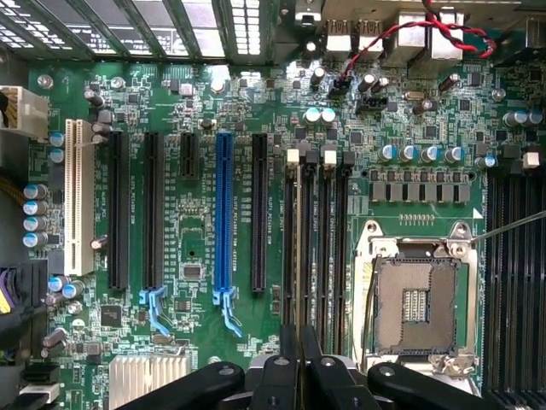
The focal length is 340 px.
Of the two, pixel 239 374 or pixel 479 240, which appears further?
pixel 479 240

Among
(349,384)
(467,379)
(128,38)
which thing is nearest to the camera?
(349,384)

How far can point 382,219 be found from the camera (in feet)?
0.67

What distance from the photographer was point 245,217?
0.20 meters

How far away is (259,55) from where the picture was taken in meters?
0.19

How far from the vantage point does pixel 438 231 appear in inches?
8.07

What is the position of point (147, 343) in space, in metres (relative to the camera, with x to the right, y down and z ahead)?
(-0.075, 0.081, 0.200)

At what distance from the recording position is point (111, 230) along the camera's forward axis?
192mm

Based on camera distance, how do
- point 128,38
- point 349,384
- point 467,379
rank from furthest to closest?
point 467,379 → point 128,38 → point 349,384

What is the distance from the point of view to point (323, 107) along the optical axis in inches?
7.96

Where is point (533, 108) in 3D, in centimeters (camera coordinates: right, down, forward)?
(16.2, -6.2, 20.6)

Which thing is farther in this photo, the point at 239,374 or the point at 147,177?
the point at 147,177

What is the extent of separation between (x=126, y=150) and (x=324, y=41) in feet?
0.43

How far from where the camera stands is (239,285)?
0.661ft

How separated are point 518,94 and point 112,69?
24.8cm

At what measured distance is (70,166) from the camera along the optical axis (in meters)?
0.18

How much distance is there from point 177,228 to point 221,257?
1.28 inches

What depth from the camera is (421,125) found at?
0.20m

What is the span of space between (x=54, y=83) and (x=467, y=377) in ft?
1.00

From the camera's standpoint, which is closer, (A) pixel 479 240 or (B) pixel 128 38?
(B) pixel 128 38

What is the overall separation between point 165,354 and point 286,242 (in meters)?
0.10

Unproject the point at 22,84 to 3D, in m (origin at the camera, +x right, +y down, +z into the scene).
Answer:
(-0.146, -0.073, 0.194)

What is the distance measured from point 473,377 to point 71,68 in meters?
0.31
